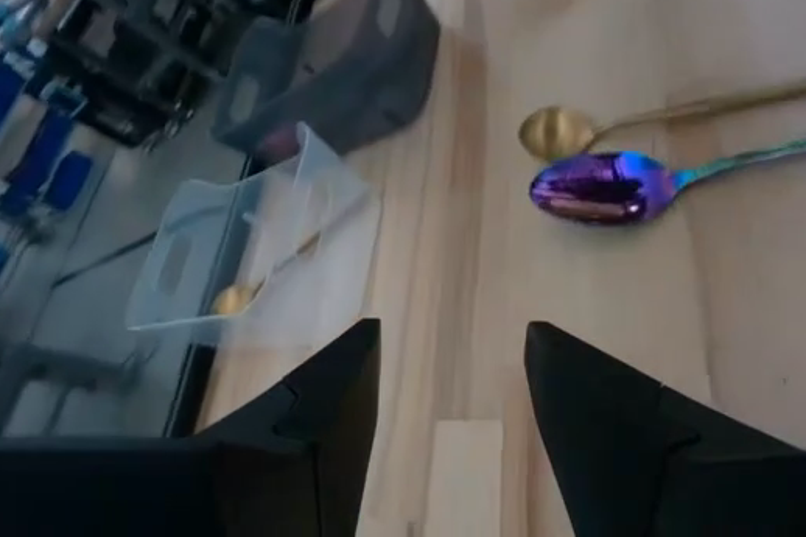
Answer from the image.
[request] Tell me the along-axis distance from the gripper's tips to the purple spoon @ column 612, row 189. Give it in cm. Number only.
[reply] 13.6
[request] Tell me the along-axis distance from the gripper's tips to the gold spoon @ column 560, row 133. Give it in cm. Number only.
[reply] 18.8
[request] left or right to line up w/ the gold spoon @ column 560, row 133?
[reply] right
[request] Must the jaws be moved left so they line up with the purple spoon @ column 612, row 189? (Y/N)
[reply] N
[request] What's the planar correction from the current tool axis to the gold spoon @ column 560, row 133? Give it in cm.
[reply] right: 6.8; up: 2.7
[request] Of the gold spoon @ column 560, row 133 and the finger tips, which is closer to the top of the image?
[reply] the gold spoon @ column 560, row 133
